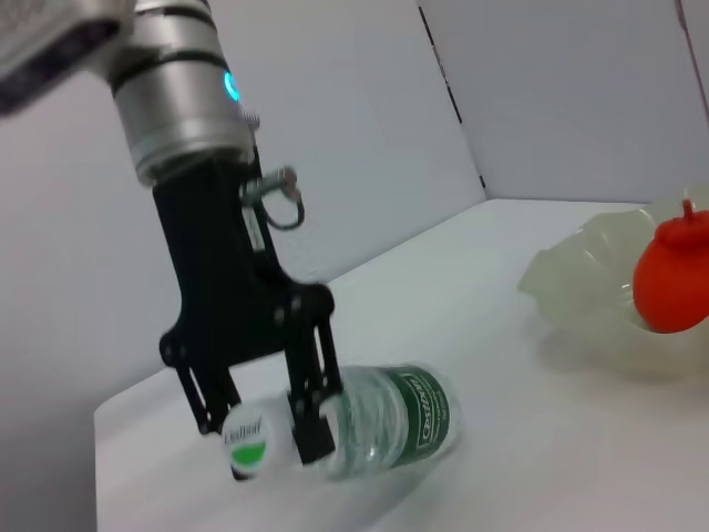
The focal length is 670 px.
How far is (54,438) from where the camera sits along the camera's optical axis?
32.61 inches

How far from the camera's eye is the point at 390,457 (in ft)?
1.173

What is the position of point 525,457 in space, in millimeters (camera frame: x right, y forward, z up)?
(96, 397, -111)

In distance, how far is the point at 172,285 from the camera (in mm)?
846

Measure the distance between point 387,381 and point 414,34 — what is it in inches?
25.70

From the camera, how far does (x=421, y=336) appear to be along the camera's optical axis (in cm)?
62.2

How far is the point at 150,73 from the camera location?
0.985 feet

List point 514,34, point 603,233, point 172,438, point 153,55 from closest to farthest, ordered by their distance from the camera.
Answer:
point 153,55
point 603,233
point 172,438
point 514,34

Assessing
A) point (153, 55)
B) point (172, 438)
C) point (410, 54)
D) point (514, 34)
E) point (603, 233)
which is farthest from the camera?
point (410, 54)

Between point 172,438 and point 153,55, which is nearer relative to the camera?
point 153,55

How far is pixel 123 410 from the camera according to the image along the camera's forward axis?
76.3 centimetres

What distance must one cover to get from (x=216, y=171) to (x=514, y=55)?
56.4 centimetres

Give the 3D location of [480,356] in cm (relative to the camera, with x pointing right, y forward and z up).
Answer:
(9.5, 53.8, -7.1)

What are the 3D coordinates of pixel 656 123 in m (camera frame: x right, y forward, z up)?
(0.281, 0.648, 0.138)

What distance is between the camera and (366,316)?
726 millimetres

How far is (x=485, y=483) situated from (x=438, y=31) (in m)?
0.656

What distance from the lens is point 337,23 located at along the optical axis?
861 millimetres

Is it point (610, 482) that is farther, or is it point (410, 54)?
point (410, 54)

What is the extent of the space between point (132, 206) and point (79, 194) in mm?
60

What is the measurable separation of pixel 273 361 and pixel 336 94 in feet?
1.214

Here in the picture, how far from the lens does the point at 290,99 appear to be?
0.858m

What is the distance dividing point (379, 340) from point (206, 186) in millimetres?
370

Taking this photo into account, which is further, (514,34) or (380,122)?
(380,122)
